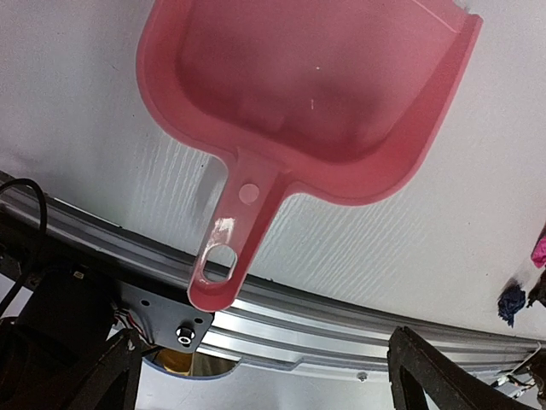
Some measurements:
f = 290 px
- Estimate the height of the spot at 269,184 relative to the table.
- 1.2 inches
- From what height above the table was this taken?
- 5.7 inches
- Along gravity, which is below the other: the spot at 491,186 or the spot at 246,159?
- The spot at 491,186
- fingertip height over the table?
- 3.6 inches
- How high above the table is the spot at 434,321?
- 0.0 inches
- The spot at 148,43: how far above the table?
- 1.0 inches
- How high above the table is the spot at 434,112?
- 0.7 inches
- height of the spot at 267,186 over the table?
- 1.2 inches
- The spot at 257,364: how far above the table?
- 0.6 inches
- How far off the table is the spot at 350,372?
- 0.7 inches
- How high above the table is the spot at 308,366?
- 0.7 inches
